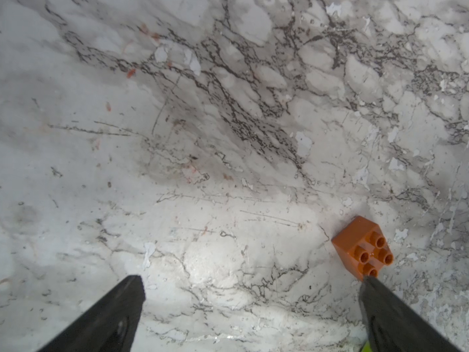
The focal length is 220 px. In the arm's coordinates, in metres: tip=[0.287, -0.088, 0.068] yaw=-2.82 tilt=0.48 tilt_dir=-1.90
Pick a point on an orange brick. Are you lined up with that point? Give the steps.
Orange brick: at (364, 252)
Going straight down, the gripper lands at: (221, 231)
Gap right in the image ≈ 0.098 m
Gap up in the image ≈ -0.017 m
Image right, in the arm's axes = (cos(yaw), sin(yaw)) = (cos(-2.82), sin(-2.82)) = (-0.949, -0.316)
Image up, in the arm's axes = (-sin(yaw), cos(yaw)) = (0.316, -0.949)
Move = gap right · image right + gap up · image up = 0.098 · (-0.949, -0.316) + (-0.017) · (0.316, -0.949) = (-0.098, -0.015) m
Goal = tip + move = (0.287, -0.088) + (-0.098, -0.015) = (0.189, -0.103) m
Distance to move = √((-0.098)² + (-0.015)²) = 0.099 m
Lined up (within 0.02 m)? 0.099 ≥ 0.02, so no
